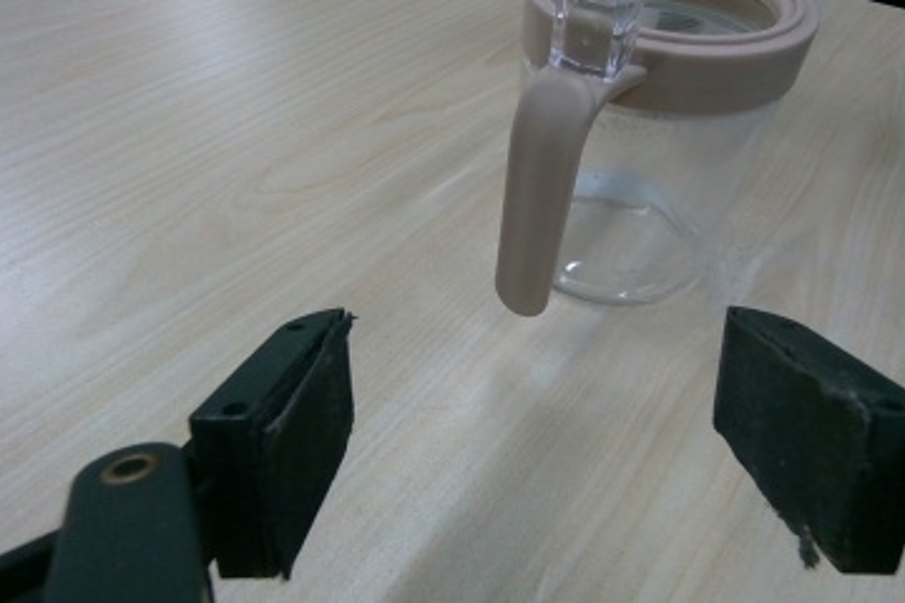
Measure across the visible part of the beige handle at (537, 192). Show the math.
Real span ≈ 6.3 cm
Edge pixels: (496, 287), (588, 75)
Span in pixels = √((588 − 496)² + (287 − 75)²) = 231 px
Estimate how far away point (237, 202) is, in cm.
22.7
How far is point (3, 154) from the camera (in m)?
0.241
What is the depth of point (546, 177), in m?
0.130
